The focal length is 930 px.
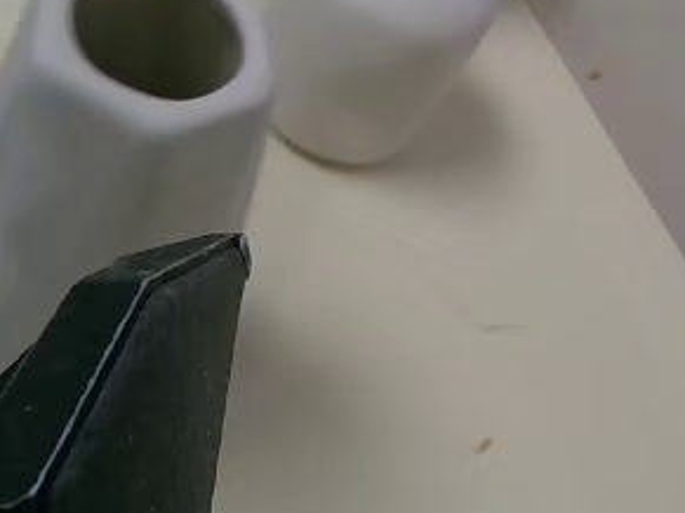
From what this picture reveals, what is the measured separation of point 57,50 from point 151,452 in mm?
110

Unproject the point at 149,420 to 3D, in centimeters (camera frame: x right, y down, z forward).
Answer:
(-1.5, 1.3, 7.7)

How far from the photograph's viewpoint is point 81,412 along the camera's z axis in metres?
0.067

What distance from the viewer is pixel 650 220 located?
41.3 centimetres

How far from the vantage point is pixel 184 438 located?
86 mm

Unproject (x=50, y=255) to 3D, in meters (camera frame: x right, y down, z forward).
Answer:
(-0.060, -0.001, 0.202)

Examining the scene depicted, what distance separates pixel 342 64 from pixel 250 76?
0.476ft

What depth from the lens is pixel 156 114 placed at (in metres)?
0.170

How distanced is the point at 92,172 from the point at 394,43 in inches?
6.05

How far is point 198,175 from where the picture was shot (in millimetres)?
184

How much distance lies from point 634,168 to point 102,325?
15.14 inches

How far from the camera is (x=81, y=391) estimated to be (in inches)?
2.71

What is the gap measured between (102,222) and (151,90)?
0.030 metres

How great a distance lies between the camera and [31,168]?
0.614 feet

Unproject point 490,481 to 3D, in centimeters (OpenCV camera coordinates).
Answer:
(5.1, 7.6, 32.1)

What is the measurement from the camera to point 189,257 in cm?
9.1

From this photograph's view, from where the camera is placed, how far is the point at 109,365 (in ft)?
0.233

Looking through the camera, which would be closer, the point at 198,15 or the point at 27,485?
the point at 27,485
